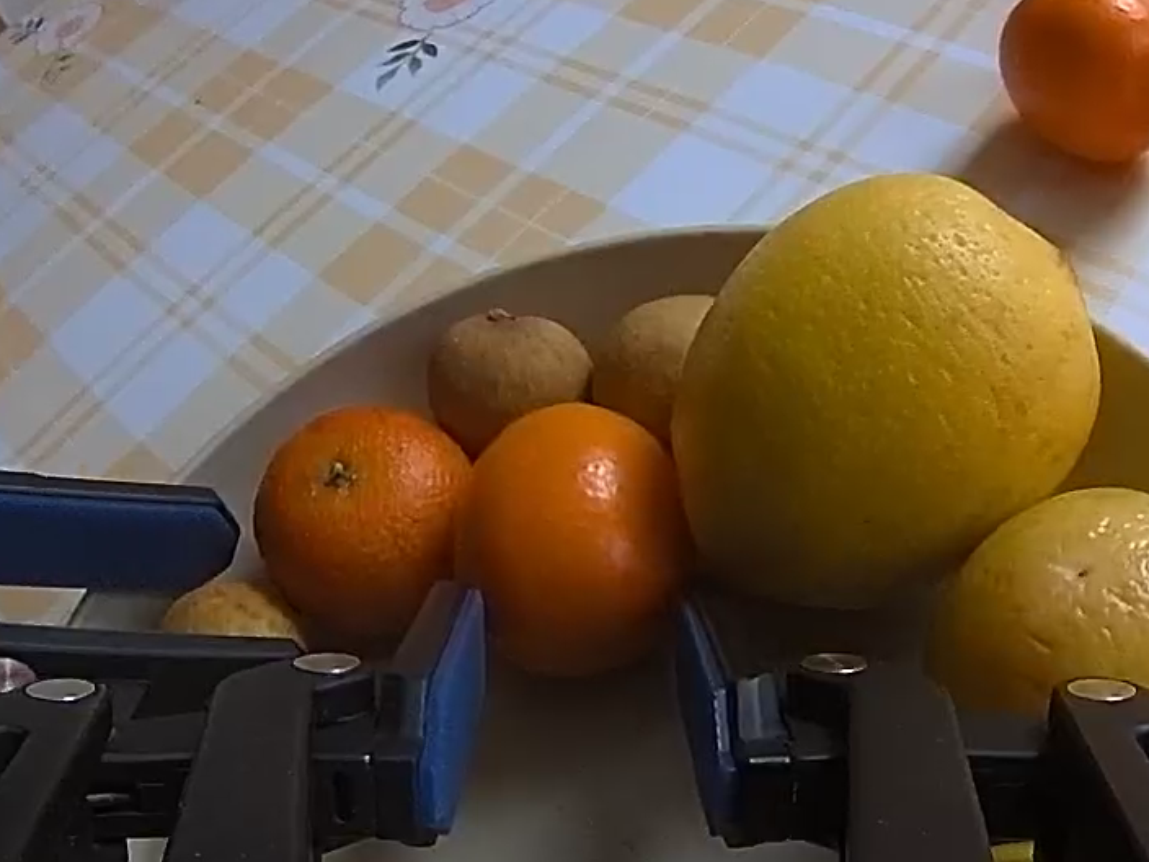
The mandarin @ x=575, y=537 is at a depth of 16.7 centimeters.
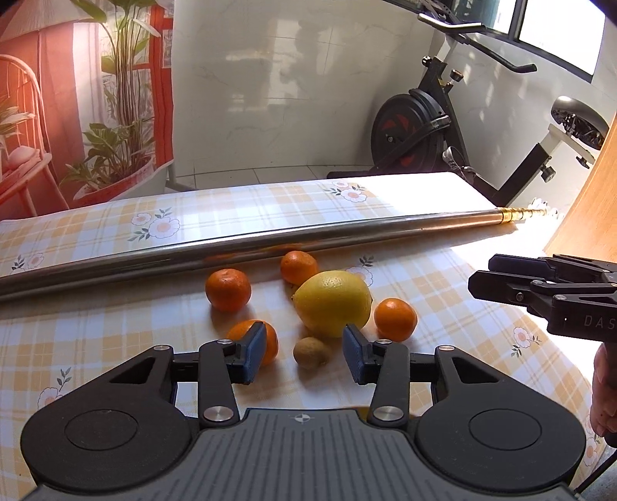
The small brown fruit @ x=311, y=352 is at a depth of 20.6 centimeters.
